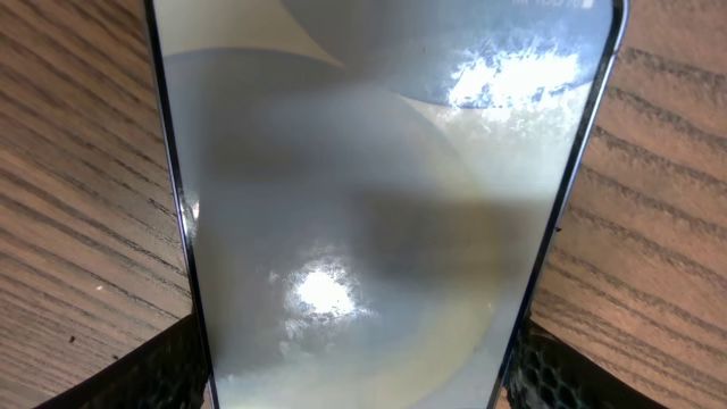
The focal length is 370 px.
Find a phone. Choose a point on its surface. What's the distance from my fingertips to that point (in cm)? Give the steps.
Where the fingertips would meet: at (361, 335), depth ≈ 9.5 cm
Phone: at (377, 120), depth ≈ 6.8 cm
Ahead = object depth - fingertip depth = 6.8 - 9.5 = -2.7 cm
Right of the fingertips ≈ 0.3 cm
Down from the fingertips ≈ -4.9 cm
Total distance = sqrt(ahead^2 + right^2 + down^2) = sqrt((-2.7)^2 + 0.3^2 + (-4.9)^2) = 5.6 cm
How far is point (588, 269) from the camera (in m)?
0.089
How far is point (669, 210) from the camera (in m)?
0.082
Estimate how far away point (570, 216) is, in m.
0.082
